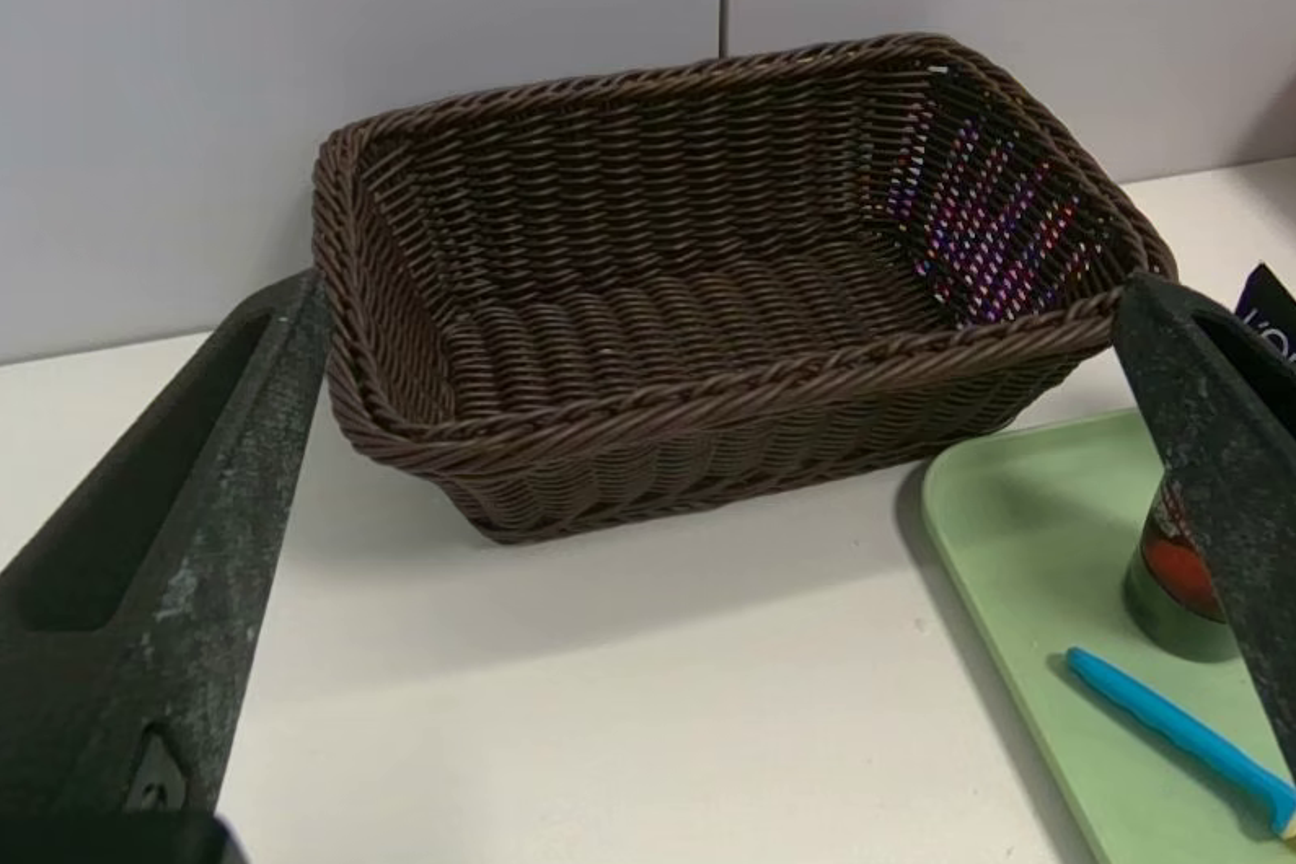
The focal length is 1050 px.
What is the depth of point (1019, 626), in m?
0.372
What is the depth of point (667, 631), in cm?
38.0
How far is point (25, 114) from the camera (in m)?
0.421
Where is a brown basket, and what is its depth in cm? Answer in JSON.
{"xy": [721, 277], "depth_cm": 50.8}
